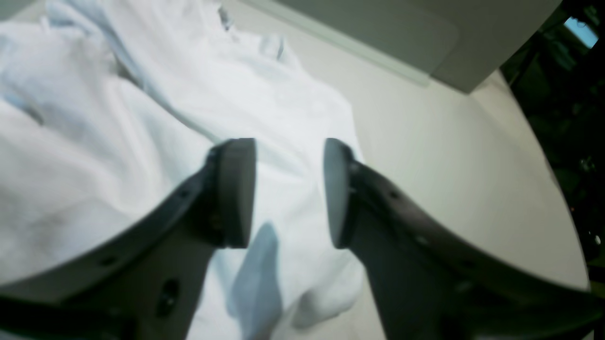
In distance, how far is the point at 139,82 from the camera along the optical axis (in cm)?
25.9

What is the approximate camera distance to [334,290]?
21.0 cm

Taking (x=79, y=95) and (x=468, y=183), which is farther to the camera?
(x=468, y=183)

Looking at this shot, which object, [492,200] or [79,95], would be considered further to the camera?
[492,200]

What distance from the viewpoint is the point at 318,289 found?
20.7 cm

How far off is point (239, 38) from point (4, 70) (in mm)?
236

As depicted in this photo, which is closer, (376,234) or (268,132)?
(376,234)

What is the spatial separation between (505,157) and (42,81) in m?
0.626

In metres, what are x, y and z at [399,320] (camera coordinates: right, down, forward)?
(0.026, 0.041, 0.070)

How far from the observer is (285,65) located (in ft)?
1.126

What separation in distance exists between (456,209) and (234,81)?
316 millimetres

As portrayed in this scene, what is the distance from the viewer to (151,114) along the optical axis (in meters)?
0.237

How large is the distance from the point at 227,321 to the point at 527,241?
392mm

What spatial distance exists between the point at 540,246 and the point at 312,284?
0.352 meters

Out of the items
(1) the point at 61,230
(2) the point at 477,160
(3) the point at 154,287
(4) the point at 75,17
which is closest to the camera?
(3) the point at 154,287

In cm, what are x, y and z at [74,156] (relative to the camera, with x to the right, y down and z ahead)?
(-17.6, -1.1, 19.8)

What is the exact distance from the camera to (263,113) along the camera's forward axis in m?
0.295

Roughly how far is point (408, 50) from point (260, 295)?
0.514m

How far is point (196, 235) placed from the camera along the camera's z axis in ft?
0.267

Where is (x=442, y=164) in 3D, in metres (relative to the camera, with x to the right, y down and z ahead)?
(0.198, -0.008, 0.367)

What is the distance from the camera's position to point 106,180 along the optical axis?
0.642 feet

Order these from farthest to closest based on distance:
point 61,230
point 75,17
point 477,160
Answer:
point 477,160 → point 75,17 → point 61,230

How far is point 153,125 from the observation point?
234 mm
